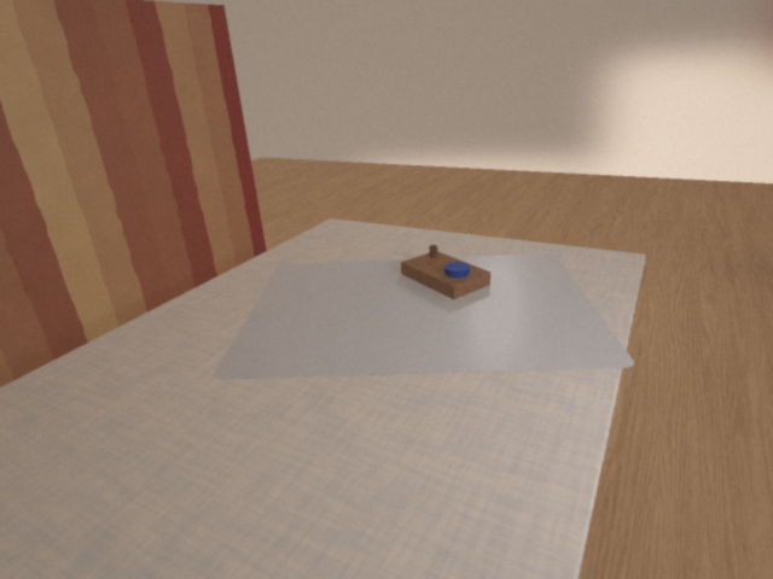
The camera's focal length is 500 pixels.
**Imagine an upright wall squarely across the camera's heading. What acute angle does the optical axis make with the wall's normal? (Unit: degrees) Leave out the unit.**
25

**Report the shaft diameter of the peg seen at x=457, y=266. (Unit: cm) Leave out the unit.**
3.2

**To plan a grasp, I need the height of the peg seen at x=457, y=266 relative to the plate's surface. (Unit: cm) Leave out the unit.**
0.9

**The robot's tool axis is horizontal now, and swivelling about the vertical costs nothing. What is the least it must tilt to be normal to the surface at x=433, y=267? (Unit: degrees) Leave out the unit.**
90

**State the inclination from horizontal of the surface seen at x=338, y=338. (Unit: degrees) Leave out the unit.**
0

